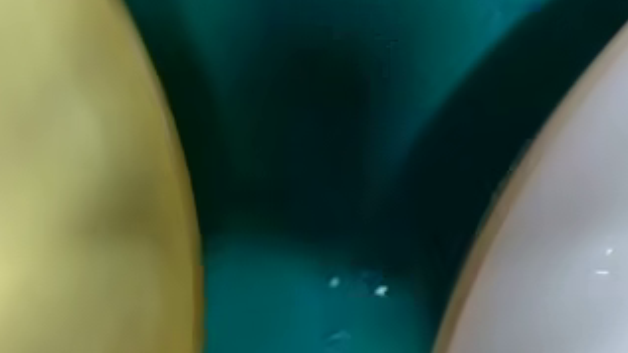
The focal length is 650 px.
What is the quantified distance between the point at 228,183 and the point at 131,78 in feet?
0.075

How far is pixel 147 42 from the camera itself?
11.2 centimetres

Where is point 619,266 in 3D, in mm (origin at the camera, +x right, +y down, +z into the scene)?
(49, 15, 98)

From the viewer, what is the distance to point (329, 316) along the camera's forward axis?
0.121 meters

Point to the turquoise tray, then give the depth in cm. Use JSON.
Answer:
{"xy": [315, 151], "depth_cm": 11.3}

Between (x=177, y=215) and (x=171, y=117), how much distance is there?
16mm

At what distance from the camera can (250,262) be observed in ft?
0.392

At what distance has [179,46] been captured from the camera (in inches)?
4.39

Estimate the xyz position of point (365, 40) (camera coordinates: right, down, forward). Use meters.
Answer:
(0.009, -0.022, 0.108)

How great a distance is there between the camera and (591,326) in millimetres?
99

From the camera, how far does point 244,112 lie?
113 mm

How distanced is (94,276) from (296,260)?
0.035m

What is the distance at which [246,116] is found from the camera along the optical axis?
0.371ft

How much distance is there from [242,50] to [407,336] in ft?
0.196

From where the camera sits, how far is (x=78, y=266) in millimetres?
117
